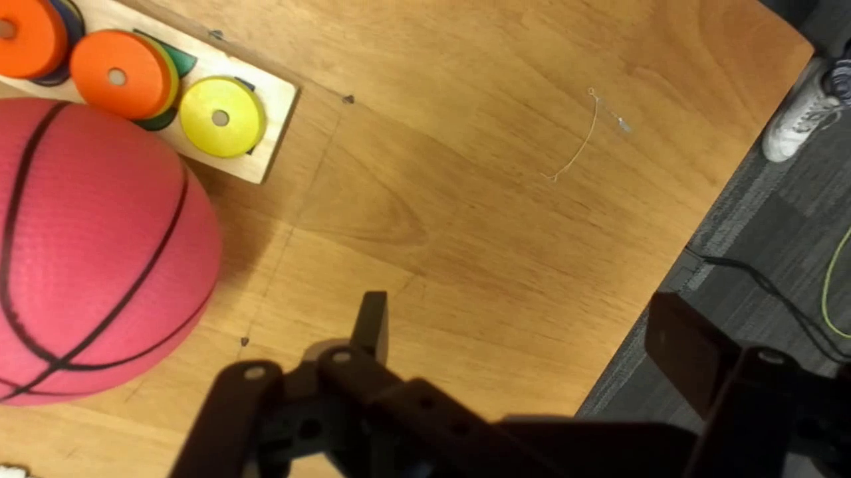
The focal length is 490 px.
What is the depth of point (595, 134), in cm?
28.0
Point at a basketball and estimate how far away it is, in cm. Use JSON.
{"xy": [110, 251], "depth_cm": 16.1}
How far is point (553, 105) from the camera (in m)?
0.270
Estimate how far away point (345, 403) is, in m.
0.105
